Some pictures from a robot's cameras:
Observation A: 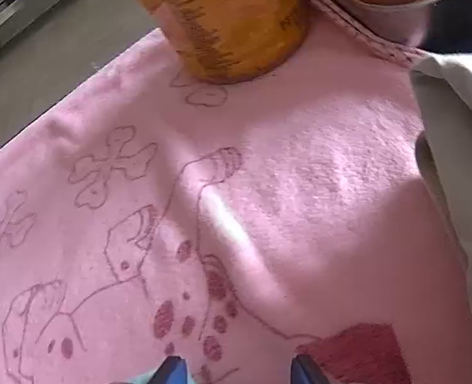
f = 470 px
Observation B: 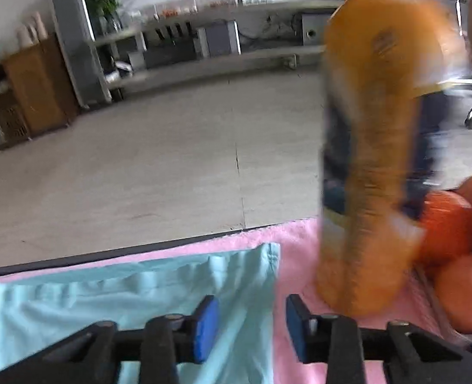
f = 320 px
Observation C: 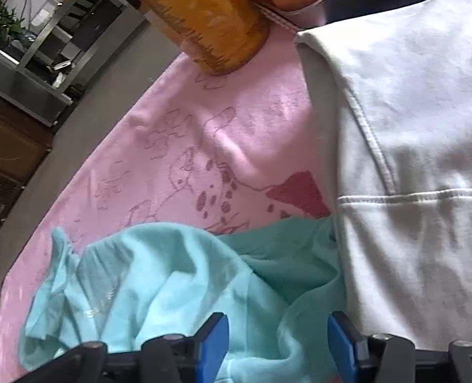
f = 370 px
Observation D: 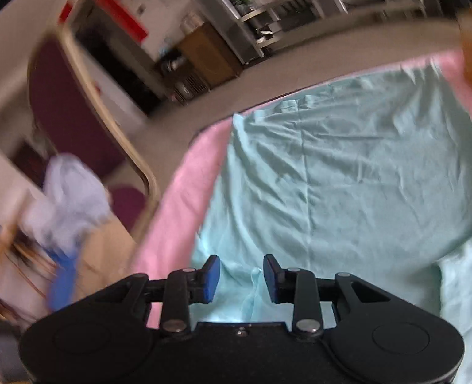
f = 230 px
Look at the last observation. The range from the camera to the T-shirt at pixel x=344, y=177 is 22 cm.
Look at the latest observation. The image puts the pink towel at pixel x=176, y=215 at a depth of 38 cm.
